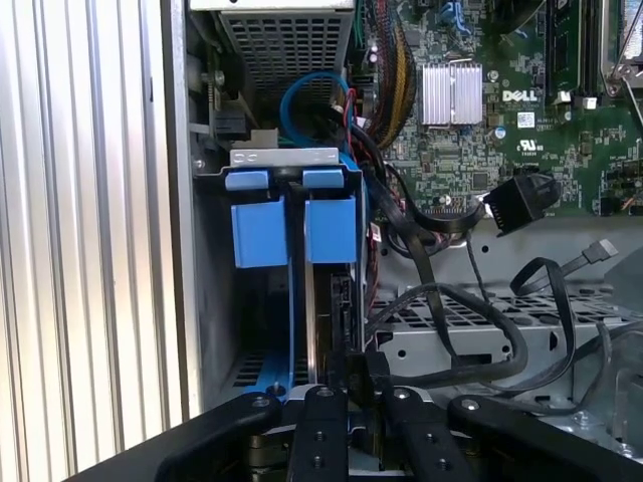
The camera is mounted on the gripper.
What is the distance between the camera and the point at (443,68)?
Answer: about 11.3 in
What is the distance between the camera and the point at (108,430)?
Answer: about 13.0 in
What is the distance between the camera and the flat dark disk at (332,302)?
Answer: about 6.8 in
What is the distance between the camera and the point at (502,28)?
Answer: about 10.5 in
